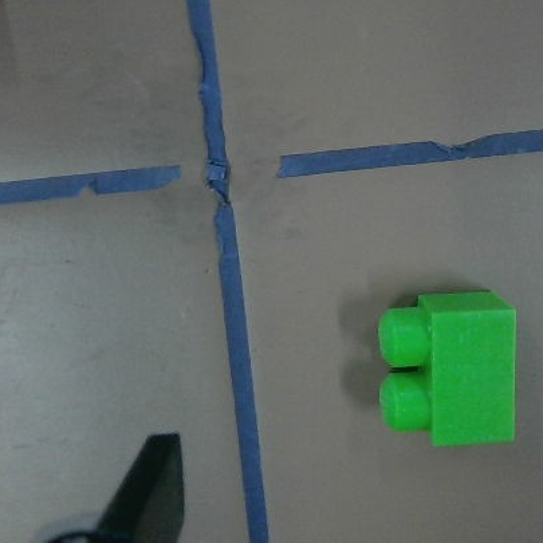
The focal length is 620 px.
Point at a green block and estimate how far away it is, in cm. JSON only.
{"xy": [457, 335], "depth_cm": 26.6}
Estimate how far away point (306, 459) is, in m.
0.309
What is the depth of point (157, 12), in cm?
27.2
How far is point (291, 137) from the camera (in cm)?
28.3
